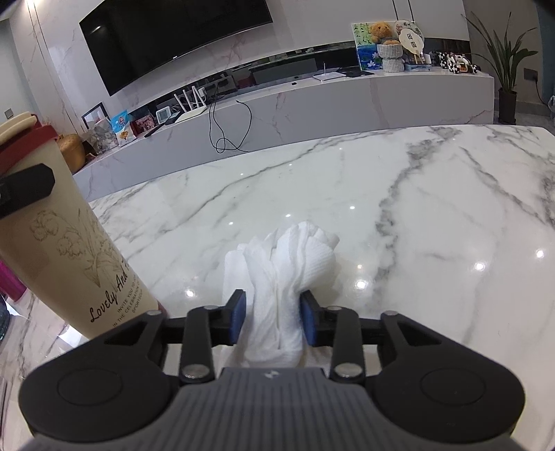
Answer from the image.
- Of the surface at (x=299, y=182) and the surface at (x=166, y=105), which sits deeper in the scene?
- The surface at (x=166, y=105).
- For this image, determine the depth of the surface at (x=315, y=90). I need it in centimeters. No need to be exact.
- ~111 cm.
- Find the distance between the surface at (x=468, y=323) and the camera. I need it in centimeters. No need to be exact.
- ~12 cm.
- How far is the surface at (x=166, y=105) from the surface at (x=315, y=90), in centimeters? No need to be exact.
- ~98 cm.
